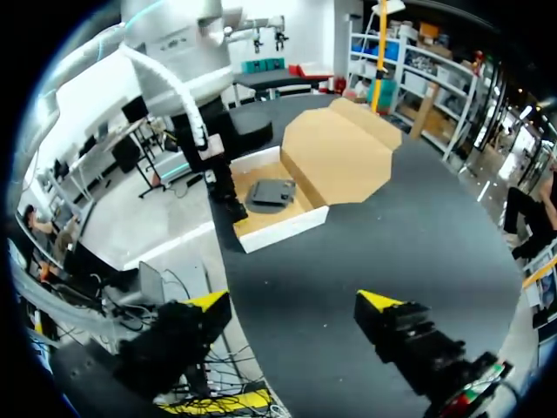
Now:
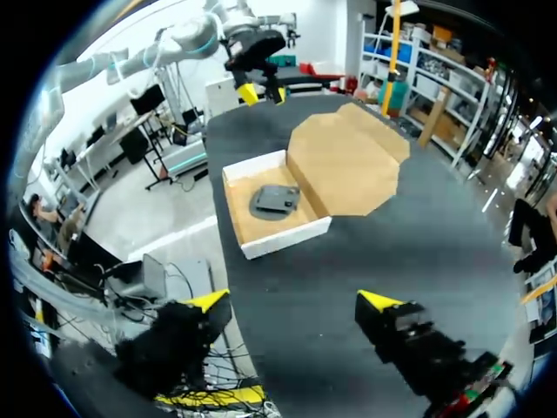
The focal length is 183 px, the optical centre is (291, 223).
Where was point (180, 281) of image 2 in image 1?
[177, 288]
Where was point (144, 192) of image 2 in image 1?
[138, 201]
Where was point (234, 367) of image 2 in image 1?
[237, 372]
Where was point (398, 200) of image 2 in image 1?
[392, 186]
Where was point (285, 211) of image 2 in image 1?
[281, 203]
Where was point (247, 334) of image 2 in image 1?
[249, 332]
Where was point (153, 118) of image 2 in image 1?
[144, 126]
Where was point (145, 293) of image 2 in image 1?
[143, 302]
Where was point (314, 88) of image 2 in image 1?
[303, 90]
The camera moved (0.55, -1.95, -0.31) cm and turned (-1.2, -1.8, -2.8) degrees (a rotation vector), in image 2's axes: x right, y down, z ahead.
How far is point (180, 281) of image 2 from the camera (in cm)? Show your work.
Match in image 1: (177, 288)
Lens distortion: too large to triangulate
Depth ≈ 90.6 cm
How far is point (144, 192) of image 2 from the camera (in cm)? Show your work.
Match in image 1: (138, 201)
Lens distortion: too large to triangulate
Depth ≈ 154.7 cm
